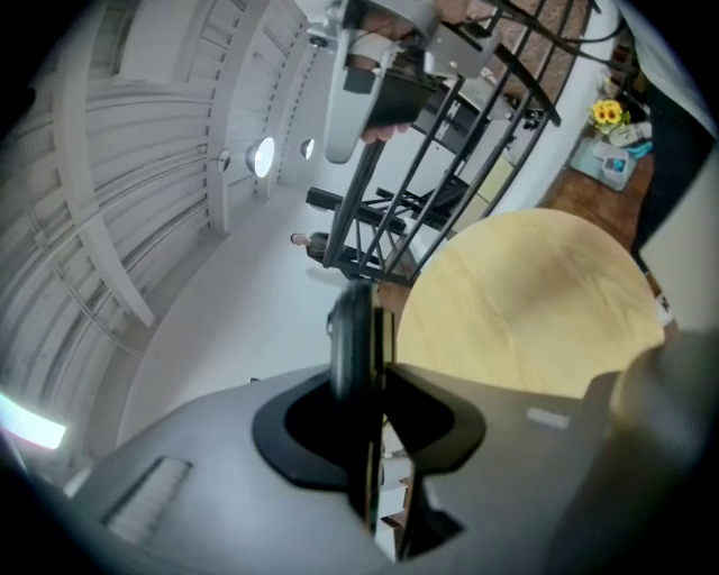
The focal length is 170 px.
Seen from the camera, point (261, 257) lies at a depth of 228.5 cm.
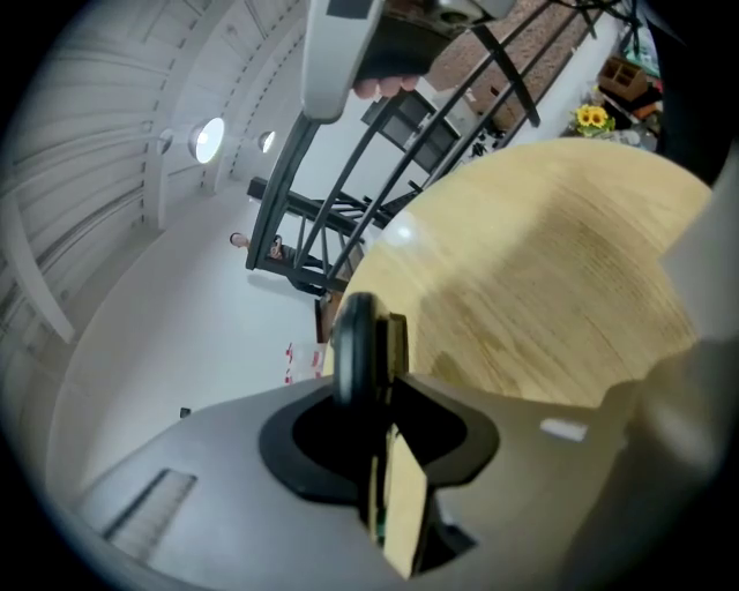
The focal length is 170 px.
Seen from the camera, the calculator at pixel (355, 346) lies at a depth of 8.1 cm.
